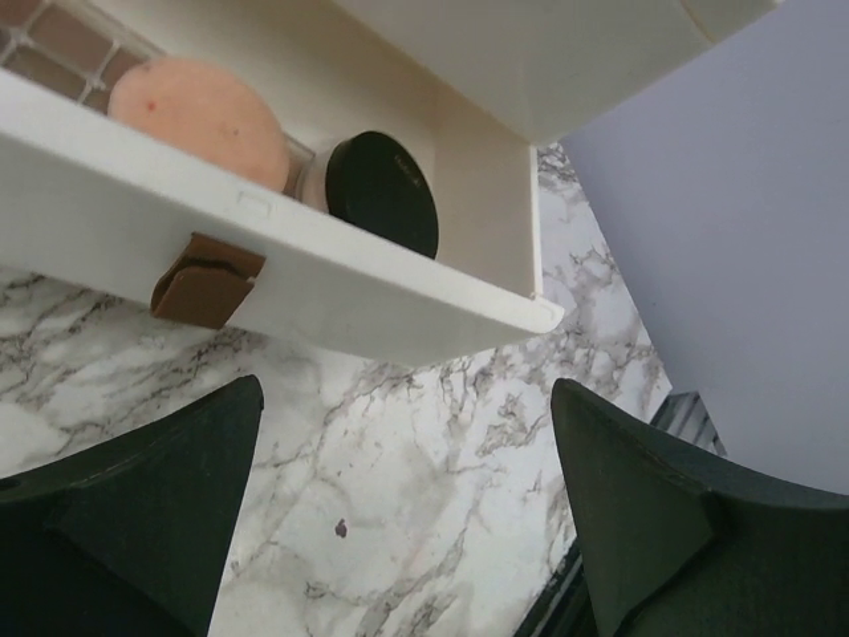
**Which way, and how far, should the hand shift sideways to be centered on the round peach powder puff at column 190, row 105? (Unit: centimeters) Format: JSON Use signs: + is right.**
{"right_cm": -7.2}

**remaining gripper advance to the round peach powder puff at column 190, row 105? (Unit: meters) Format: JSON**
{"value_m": 0.085}

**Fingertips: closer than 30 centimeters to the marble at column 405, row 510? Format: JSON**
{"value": true}

